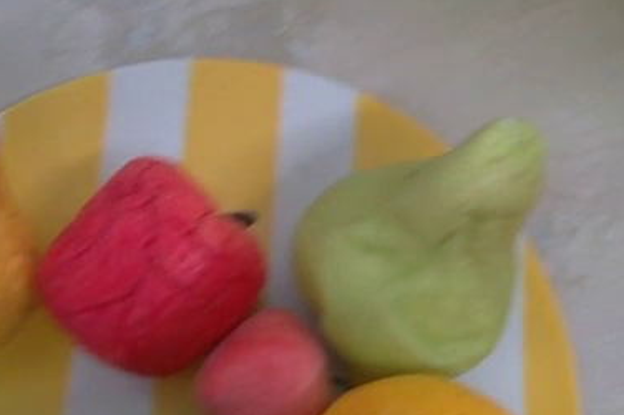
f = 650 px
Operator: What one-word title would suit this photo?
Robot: Fruit
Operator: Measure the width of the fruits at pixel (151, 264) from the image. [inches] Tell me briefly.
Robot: Just about 2.1 inches.
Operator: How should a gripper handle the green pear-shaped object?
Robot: Grip it gently around its body, since its surface looks dented and wrinkled.
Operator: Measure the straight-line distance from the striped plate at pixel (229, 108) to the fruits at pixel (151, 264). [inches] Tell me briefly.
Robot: ~3.8 inches
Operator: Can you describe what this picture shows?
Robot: Several fruit-like objects, including a wrinkled red one and a green pear-shaped one, sit on a round plate with yellow and white stripes.
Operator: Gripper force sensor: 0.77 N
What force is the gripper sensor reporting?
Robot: 0.77 N
